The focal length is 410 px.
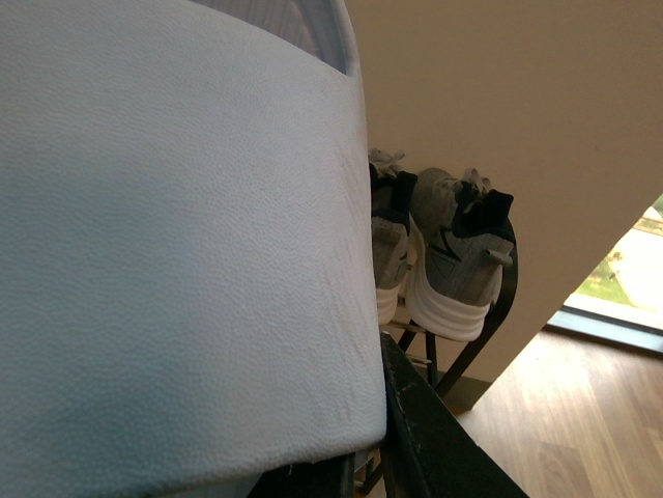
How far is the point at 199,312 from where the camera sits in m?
0.058

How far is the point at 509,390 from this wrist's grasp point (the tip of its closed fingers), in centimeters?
92.8

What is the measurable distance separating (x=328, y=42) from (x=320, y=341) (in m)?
0.076

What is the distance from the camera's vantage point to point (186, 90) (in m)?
0.066

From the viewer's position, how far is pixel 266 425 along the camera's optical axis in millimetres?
59

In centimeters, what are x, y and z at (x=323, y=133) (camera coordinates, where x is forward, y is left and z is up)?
(8.0, 0.2, 2.3)

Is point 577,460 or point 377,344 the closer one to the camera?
point 377,344

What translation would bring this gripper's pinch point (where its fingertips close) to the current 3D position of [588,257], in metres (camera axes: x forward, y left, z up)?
(0.487, -0.361, 0.017)

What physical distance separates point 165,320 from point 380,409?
4.1 centimetres

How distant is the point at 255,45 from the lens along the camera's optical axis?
0.075 metres

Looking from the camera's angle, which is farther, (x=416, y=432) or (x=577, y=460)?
(x=577, y=460)

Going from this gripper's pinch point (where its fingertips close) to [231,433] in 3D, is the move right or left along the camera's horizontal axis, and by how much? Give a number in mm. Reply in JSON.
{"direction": "left", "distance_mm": 22}

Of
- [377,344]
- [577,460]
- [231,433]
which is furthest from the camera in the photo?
[577,460]

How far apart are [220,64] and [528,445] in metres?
0.942

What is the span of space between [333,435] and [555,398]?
102.4 centimetres

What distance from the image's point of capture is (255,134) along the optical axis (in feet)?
0.226

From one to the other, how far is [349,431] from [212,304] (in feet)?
0.094

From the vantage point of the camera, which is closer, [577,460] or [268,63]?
[268,63]

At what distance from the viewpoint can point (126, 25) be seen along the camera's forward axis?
65 mm

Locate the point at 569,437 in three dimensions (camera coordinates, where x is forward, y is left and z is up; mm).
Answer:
(844, -491, -379)

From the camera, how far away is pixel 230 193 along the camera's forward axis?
64 mm

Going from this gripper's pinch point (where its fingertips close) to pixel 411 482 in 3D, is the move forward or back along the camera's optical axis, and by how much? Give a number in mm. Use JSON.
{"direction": "back", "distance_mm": 38}

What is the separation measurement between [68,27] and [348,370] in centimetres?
6.9

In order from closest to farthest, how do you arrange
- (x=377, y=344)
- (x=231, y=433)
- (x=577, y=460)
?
(x=231, y=433)
(x=377, y=344)
(x=577, y=460)

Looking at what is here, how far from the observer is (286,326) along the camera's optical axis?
63 mm

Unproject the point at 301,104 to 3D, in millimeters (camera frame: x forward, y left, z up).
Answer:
(78, 6, 28)

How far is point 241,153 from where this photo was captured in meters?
0.066
